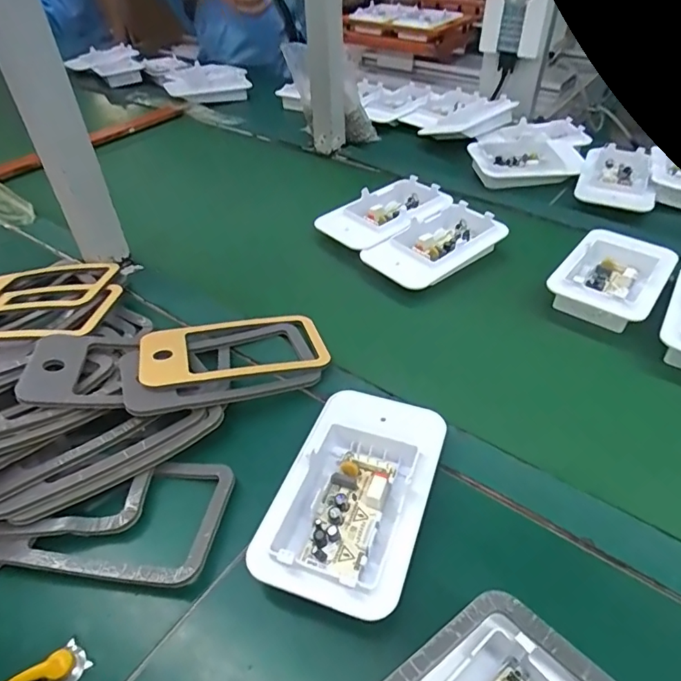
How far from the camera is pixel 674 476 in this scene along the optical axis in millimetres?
476

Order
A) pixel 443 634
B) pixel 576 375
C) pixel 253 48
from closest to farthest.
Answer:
1. pixel 443 634
2. pixel 576 375
3. pixel 253 48

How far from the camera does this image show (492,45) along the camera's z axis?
38.86 inches

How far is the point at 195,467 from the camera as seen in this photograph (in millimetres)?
406

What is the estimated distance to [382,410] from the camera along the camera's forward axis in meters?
0.418

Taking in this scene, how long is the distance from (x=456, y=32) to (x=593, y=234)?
0.900m

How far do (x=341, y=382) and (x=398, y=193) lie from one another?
371 millimetres

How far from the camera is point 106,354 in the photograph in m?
0.495

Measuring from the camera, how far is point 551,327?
57.3cm

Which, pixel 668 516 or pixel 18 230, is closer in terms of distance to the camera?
pixel 668 516

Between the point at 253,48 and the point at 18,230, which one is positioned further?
the point at 253,48

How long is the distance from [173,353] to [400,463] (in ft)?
0.762

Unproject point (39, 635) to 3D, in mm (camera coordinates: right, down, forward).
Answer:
(-197, 193, 325)

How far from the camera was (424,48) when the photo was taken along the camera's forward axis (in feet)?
4.170

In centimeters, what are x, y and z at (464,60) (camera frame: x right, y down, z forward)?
(32.9, -74.0, 134.7)

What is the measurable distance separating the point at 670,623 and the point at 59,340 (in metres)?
0.551

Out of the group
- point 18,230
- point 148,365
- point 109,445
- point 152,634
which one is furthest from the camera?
point 18,230

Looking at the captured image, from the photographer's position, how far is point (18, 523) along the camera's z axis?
358 mm

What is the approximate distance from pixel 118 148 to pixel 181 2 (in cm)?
81.1

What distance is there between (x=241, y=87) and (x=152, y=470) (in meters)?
1.069

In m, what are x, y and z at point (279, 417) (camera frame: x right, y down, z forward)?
(-0.055, 0.070, 0.452)

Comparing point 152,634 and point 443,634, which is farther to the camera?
point 152,634

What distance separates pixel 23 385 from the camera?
0.426m
